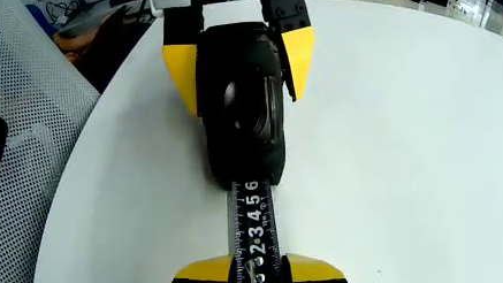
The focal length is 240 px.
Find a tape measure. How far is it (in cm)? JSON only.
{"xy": [258, 259], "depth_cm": 11.5}
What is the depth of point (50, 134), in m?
0.19
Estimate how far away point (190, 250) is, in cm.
13.0
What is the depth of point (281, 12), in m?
0.13
